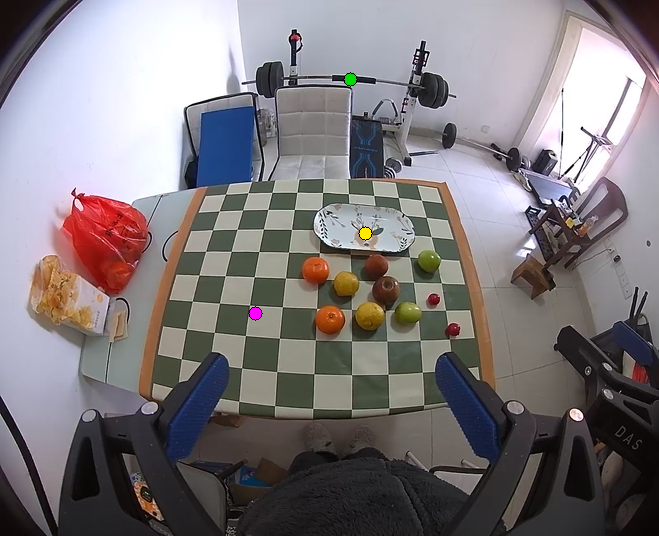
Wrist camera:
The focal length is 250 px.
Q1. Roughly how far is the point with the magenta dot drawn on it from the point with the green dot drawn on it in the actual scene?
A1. 184.7 cm.

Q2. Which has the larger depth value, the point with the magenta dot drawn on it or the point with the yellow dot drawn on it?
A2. The point with the yellow dot drawn on it.

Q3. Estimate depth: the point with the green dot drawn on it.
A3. 146.0 cm.

